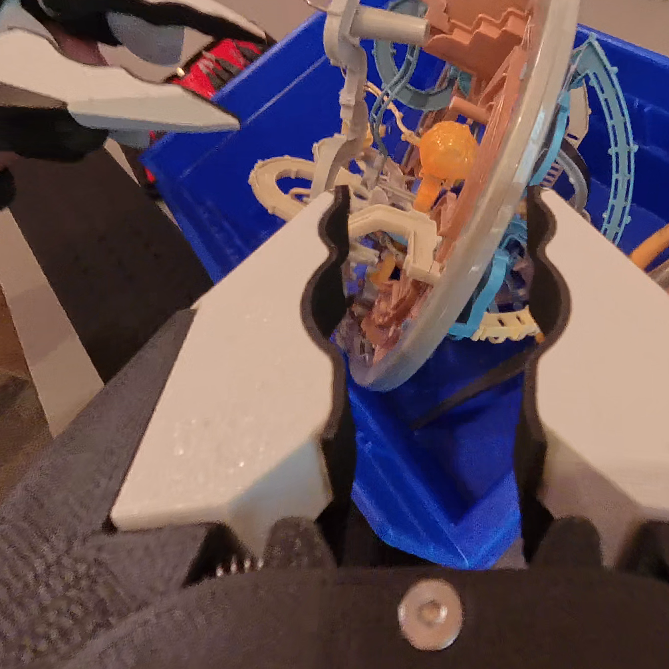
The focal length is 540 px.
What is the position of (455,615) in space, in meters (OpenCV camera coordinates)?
(0.012, 0.026, 0.055)

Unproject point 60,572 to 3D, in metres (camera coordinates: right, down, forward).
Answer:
(-0.027, 0.023, 0.067)

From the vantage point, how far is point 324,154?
21.1 centimetres

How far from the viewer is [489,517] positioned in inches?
8.55

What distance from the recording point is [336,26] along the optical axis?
0.558 ft

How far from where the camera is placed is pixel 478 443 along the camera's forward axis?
27.7 centimetres

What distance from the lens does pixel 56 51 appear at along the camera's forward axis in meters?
0.232

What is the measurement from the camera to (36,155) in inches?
10.56

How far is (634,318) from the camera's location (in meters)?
0.083

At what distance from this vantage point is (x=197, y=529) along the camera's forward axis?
0.069 meters

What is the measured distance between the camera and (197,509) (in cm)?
7.0
